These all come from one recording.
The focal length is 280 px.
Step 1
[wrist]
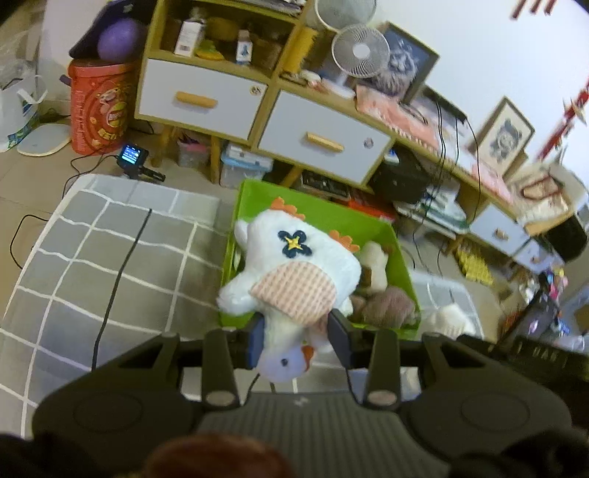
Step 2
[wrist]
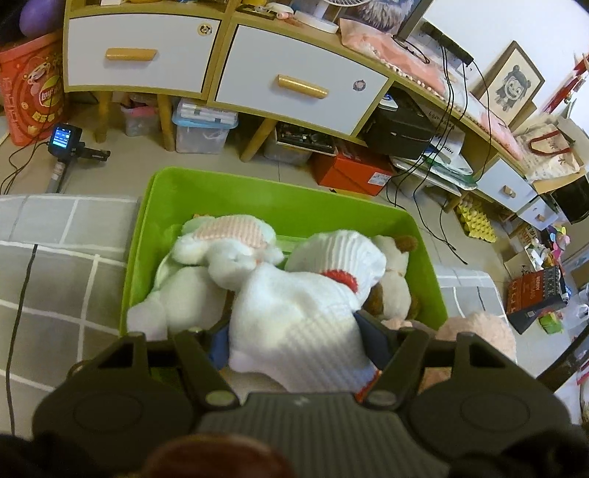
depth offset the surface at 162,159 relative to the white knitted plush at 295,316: 538 millimeters
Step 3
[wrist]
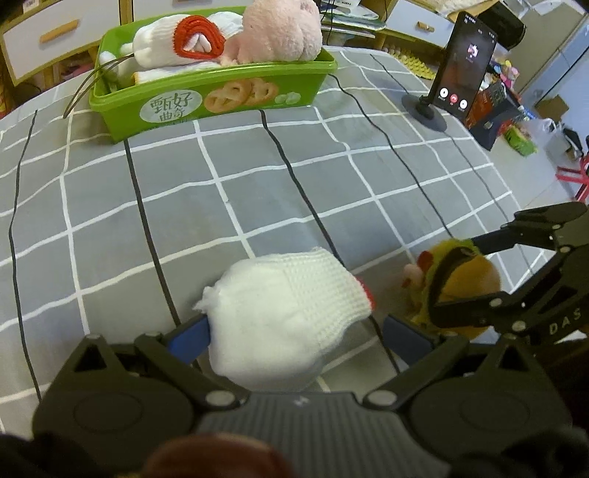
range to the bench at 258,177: 238 millimeters
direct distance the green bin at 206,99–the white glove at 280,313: 214 millimeters
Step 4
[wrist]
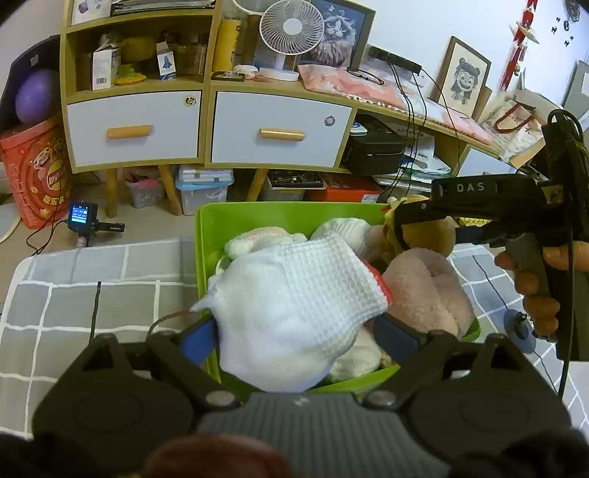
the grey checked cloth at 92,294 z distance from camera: 225 millimeters
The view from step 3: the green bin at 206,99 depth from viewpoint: 223 millimeters
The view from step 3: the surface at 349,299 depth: 155 millimeters
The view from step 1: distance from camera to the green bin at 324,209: 419 millimeters
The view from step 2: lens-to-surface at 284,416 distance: 53 millimeters
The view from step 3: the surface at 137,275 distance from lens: 176 millimeters
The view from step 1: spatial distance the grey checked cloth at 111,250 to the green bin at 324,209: 310 millimeters
